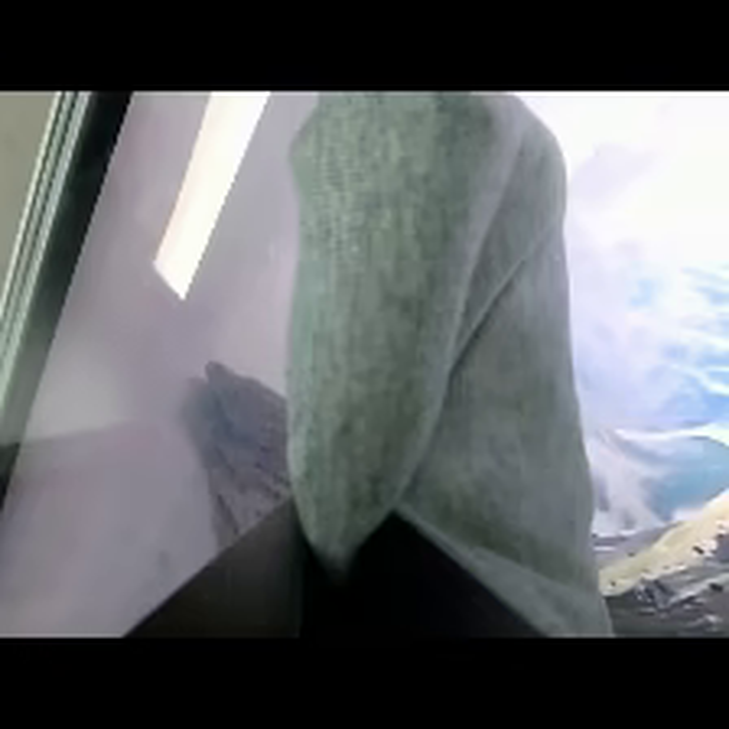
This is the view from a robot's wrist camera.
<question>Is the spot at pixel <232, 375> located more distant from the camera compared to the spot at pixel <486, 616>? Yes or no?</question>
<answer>yes</answer>
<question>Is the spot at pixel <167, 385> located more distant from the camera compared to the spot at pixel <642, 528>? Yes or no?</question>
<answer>yes</answer>
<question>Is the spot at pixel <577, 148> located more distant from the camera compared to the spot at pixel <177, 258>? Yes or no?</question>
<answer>no</answer>
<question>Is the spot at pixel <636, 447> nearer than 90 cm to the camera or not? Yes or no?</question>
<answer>yes</answer>
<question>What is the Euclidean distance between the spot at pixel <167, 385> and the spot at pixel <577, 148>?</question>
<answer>41.1 cm</answer>
